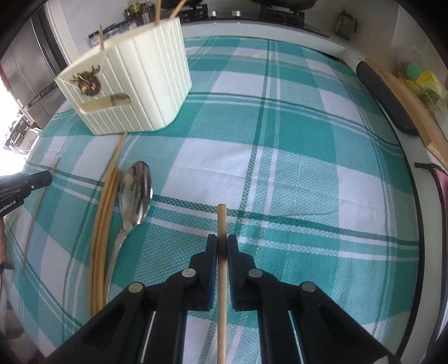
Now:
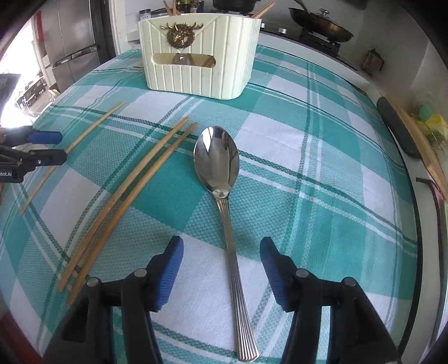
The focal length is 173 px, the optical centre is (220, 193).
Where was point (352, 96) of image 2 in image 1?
[326, 68]
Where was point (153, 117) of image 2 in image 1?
[96, 172]
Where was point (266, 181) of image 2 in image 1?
[198, 231]
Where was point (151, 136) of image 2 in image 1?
[95, 197]
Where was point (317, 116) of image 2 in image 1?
[274, 113]
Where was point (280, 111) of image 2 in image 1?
[223, 123]
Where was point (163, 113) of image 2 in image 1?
[103, 166]
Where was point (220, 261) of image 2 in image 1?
hidden
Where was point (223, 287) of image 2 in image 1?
hidden
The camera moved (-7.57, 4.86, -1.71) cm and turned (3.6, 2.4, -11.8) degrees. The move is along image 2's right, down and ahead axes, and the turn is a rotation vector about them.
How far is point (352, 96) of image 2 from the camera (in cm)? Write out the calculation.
Match in image 1: (326, 68)
Lens distortion: too large to triangulate
Depth ≈ 32.0 cm
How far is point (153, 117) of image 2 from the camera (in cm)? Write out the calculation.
Match in image 1: (96, 172)
Lens distortion: too large to triangulate
Depth ≈ 19.3 cm
